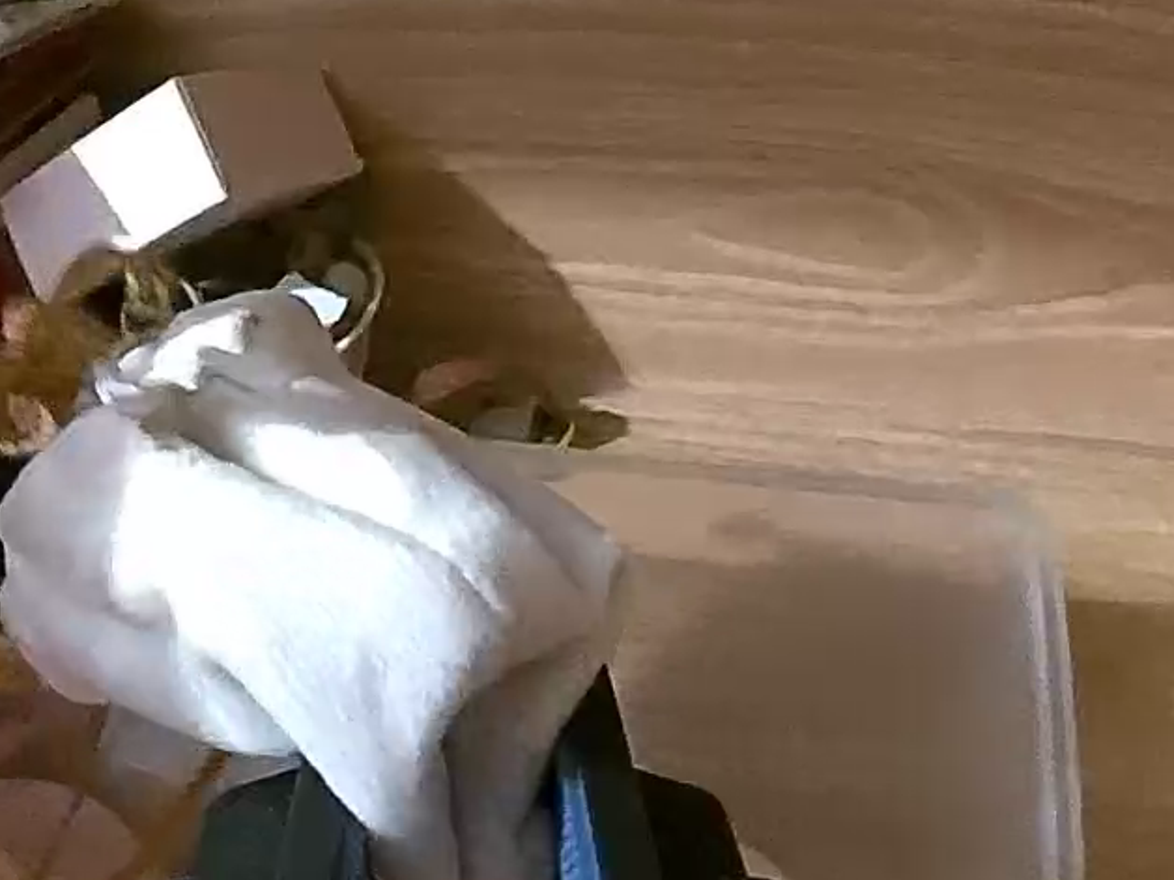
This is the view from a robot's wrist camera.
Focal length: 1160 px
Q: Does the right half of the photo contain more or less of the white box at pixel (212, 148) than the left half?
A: Less.
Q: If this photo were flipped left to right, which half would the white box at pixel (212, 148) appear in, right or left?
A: Right.
